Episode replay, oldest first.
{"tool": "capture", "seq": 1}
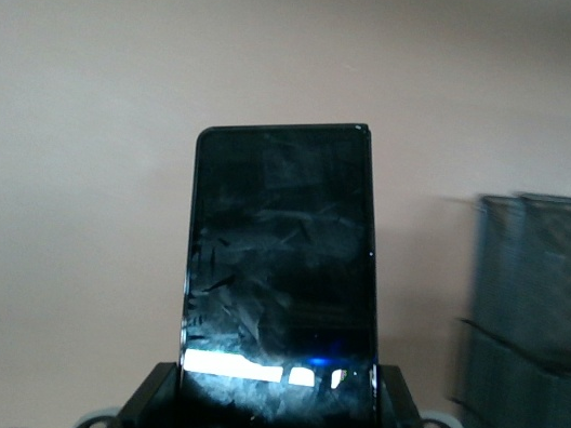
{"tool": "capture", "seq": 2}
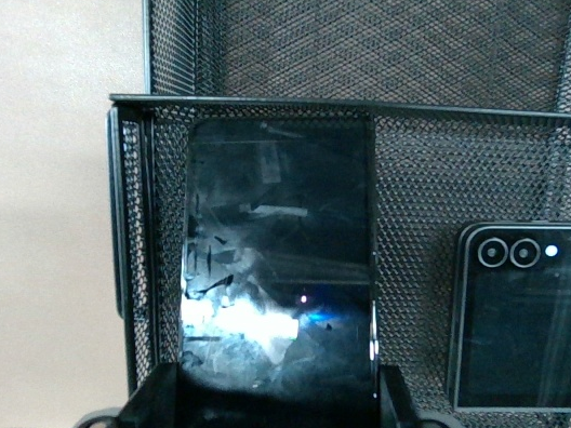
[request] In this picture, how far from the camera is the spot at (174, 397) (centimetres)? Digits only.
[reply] 14.4
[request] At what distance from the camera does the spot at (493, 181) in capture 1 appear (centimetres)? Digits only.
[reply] 43.9
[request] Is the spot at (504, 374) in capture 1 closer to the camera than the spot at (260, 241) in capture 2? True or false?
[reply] false
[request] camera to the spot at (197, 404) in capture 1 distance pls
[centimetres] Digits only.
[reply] 14.8
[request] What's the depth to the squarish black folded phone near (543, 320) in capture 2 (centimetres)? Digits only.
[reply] 16.7
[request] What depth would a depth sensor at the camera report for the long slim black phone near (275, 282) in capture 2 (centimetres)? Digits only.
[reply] 15.0
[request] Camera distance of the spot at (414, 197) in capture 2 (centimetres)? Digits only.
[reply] 22.2
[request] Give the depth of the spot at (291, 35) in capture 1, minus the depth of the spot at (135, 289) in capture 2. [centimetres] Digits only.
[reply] 24.6
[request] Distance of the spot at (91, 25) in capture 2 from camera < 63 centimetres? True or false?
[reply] true
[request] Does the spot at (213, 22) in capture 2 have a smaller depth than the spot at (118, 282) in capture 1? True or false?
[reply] true
